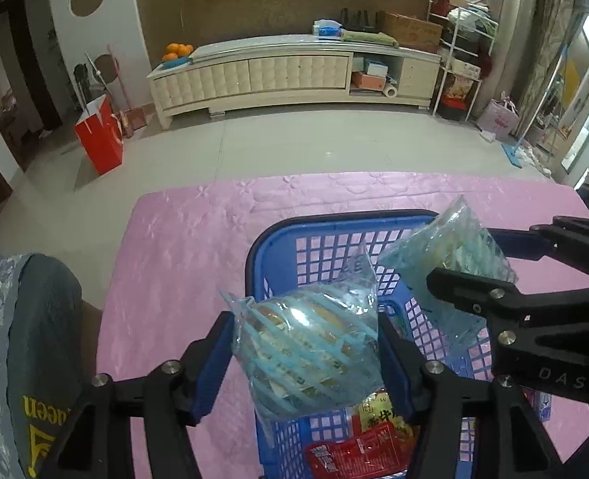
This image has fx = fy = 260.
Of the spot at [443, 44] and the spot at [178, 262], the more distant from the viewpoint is the spot at [443, 44].
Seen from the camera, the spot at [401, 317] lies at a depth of 0.269 m.
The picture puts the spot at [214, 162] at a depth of 1.127 m.
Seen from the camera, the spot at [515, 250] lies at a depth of 0.122 m.
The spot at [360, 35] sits 1.063 m from the camera.
